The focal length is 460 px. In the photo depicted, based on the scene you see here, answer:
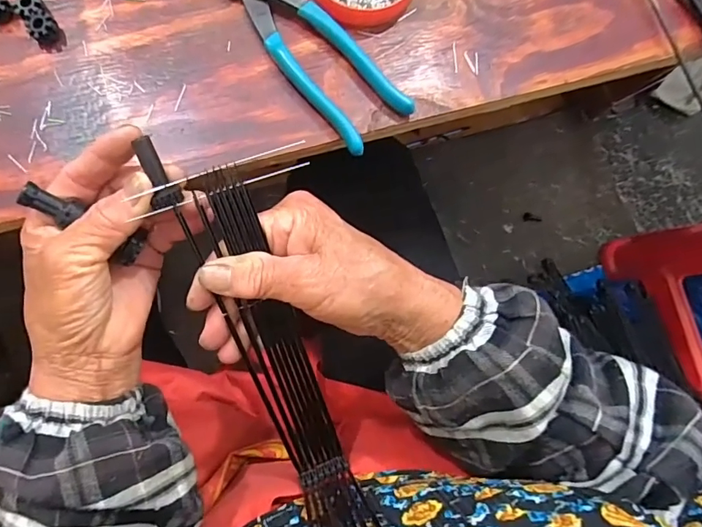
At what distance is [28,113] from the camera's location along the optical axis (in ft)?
0.938

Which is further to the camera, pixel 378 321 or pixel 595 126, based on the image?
pixel 595 126

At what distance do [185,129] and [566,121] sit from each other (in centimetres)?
108.1

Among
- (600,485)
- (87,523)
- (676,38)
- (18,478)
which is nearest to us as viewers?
(18,478)

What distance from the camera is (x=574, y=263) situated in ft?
3.802

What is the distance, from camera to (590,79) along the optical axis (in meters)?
0.348

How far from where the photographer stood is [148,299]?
26.4cm

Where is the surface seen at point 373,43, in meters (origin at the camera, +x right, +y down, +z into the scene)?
(0.014, -0.153, 0.325)

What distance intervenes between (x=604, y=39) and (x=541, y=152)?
2.707ft

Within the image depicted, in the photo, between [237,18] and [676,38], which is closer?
[237,18]

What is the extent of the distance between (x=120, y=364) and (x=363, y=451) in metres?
0.190

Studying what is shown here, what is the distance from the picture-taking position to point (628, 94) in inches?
45.80

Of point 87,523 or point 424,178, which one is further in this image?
point 424,178

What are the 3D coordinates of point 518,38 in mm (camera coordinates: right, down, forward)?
(115, -158, 343)

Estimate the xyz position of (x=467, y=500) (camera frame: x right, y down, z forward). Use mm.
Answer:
(56, 117, 238)

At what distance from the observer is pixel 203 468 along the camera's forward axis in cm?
41.6

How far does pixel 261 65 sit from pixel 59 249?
18.3 centimetres

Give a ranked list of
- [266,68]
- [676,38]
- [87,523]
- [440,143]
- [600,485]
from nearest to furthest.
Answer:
[87,523] < [600,485] < [266,68] < [676,38] < [440,143]

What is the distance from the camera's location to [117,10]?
0.306m

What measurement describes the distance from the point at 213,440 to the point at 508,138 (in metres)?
0.971

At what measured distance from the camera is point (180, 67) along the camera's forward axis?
0.305 meters

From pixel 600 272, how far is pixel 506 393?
1.024m

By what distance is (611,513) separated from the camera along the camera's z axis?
0.211 meters
